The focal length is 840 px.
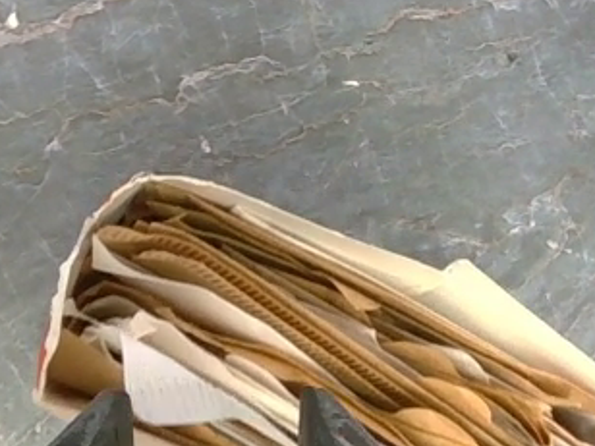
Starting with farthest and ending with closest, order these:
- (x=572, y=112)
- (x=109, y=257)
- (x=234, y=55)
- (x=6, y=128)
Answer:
(x=572, y=112) → (x=234, y=55) → (x=6, y=128) → (x=109, y=257)

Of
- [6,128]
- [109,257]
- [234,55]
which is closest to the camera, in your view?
[109,257]

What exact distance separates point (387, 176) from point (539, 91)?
70 millimetres

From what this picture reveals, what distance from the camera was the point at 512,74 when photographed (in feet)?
1.091

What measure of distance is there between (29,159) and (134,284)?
139 millimetres

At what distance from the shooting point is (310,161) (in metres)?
0.311

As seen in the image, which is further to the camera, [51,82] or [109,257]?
[51,82]

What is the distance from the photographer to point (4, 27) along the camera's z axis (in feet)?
0.950

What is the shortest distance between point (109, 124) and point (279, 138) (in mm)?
61

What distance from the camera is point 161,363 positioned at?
16.1 cm

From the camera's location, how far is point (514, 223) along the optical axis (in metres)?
0.328

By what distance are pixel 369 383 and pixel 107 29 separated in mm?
179

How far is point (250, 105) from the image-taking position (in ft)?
1.009

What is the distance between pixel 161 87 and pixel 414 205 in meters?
0.103

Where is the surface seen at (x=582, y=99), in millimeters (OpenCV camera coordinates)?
(109, -47, 339)

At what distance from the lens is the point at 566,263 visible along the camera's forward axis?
1.088 ft

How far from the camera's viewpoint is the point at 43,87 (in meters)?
0.291

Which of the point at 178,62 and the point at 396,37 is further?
the point at 396,37

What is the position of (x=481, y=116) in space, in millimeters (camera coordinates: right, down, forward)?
(69, -39, 328)

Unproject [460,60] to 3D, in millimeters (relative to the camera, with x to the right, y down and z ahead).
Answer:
(60, -60, 328)

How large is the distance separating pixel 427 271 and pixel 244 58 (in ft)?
0.499

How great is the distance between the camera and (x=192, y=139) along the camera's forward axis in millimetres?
301

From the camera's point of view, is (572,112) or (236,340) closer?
(236,340)
